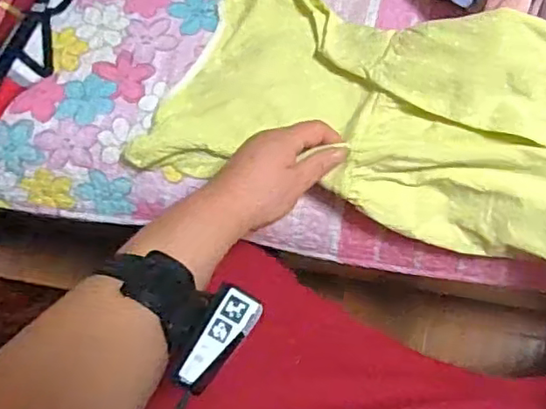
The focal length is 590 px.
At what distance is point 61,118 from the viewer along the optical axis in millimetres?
632

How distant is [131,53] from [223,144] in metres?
0.154

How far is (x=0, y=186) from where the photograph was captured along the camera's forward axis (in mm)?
661

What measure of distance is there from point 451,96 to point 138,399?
1.095 feet

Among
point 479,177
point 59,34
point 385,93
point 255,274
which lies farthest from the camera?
point 59,34

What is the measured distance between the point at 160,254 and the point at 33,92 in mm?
301

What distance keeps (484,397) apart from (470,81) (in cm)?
27.0

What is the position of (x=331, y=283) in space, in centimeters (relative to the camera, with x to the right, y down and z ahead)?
(10.9, 13.7, 106.8)

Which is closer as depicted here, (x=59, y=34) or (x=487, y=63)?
(x=487, y=63)

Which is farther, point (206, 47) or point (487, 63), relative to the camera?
point (206, 47)

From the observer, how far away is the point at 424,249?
560 mm

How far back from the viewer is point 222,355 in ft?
1.385

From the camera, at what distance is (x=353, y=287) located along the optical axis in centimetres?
106.5

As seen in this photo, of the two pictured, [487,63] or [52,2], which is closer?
[487,63]

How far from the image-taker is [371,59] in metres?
0.545

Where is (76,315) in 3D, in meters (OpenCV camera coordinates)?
(-0.111, 0.062, 0.393)

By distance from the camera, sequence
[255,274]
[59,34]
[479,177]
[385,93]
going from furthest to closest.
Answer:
1. [59,34]
2. [255,274]
3. [385,93]
4. [479,177]

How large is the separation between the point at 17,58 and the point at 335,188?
351 millimetres

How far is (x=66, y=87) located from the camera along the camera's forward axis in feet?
2.094

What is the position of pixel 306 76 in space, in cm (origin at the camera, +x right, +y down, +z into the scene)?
(3.4, -12.7, 57.4)

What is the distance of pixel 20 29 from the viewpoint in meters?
0.645

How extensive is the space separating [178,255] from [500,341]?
0.744 m

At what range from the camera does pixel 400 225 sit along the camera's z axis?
20.36 inches
